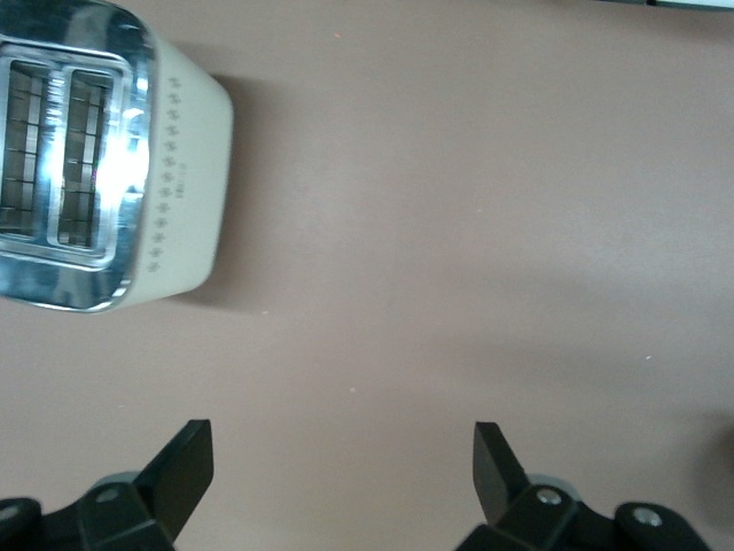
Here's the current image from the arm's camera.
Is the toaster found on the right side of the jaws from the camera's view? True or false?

False

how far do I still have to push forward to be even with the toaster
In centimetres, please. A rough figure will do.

20 cm from the fingertips.

